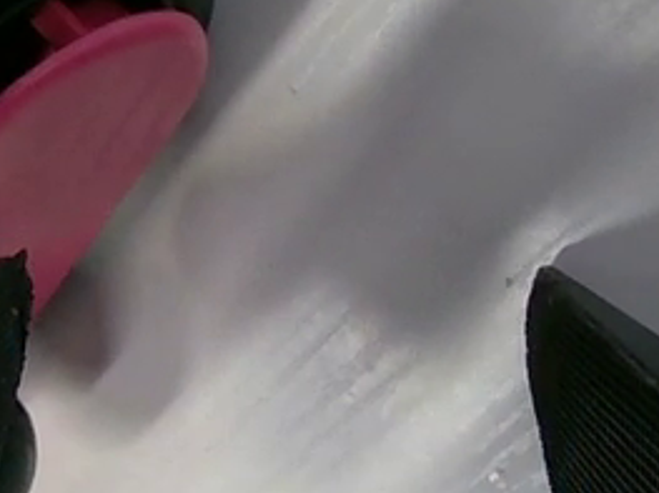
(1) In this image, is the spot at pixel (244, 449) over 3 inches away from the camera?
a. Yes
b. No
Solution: a. Yes
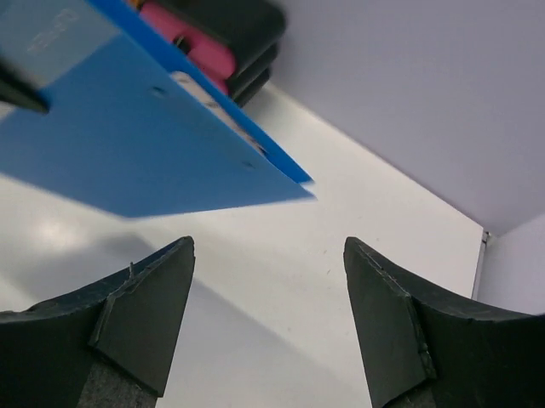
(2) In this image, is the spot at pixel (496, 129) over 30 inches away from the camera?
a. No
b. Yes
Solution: a. No
